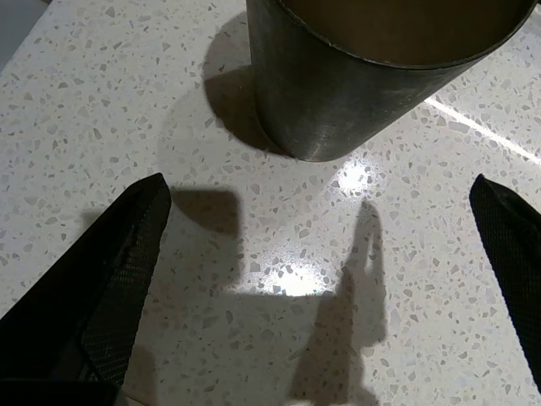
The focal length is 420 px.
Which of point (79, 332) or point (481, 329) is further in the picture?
point (481, 329)

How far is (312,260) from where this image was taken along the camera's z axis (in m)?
0.200

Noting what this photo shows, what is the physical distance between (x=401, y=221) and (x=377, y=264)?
0.025m

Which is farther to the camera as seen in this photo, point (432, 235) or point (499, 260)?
point (432, 235)

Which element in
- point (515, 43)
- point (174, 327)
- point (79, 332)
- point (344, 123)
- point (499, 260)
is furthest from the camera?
point (515, 43)

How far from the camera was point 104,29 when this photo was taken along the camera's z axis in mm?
212

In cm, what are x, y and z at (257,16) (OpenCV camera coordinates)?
(-0.3, -4.9, 11.1)

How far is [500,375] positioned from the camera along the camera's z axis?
198 mm

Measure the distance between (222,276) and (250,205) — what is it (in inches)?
1.43

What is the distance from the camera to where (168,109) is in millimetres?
207

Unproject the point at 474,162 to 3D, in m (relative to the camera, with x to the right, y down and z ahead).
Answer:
(0.108, -0.021, 0.216)

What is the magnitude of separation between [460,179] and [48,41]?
21.7 cm

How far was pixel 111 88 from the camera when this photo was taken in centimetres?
20.7

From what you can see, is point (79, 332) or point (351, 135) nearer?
point (79, 332)

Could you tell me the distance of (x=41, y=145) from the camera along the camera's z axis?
0.653 ft

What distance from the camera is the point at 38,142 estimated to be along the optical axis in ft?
0.654

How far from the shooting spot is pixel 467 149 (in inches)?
8.52

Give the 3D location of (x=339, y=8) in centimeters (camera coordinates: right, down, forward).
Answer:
(3.1, -8.7, 18.6)

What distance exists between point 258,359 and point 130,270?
4.74 inches

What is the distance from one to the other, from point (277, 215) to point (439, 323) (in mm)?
95

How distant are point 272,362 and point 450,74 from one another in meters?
0.145

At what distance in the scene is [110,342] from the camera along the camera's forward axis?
7.8cm

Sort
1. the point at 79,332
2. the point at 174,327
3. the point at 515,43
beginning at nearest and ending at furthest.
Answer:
the point at 79,332, the point at 174,327, the point at 515,43
